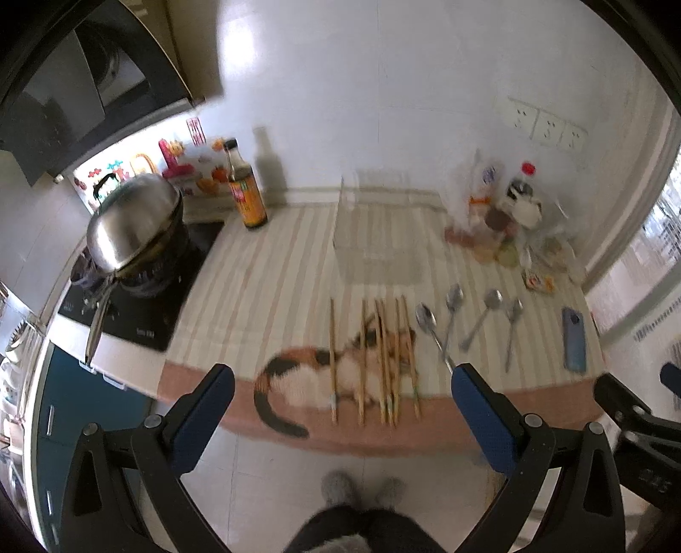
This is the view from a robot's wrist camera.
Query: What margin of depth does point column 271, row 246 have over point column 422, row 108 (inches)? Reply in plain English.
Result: Roughly 6.1 in.
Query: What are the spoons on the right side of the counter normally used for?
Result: Eating or stirring food
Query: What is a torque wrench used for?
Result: A torque wrench is used to tighten a bolt or nut to a set amount of torque.
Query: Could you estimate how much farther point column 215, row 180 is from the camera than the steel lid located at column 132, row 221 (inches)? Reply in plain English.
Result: Close to 8.9 in.
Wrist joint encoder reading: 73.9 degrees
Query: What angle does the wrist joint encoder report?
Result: The wrist joint encoder reports 73.9 degrees.
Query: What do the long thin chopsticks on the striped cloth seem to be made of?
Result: They seem to be made of wood or bamboo.
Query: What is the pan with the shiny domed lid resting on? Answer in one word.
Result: Stove
